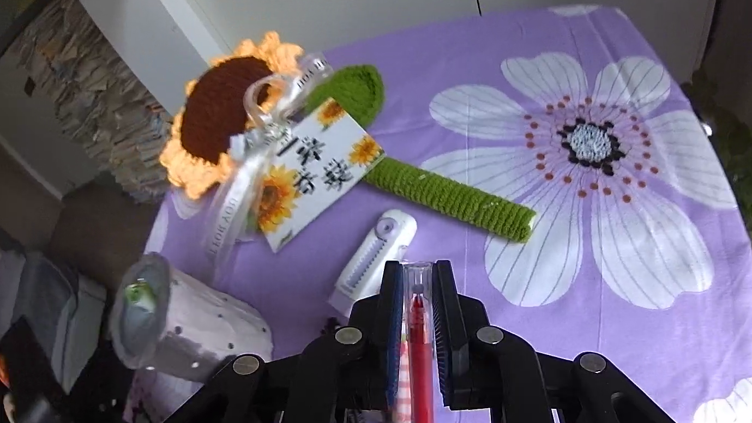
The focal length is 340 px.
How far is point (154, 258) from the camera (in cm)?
14.5
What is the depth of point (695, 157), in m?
0.189
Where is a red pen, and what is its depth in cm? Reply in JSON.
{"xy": [422, 384], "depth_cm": 15.0}
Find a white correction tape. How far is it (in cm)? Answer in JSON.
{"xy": [376, 253], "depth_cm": 21.2}
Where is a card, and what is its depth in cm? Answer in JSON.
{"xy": [316, 176], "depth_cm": 24.3}
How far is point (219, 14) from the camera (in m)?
0.538
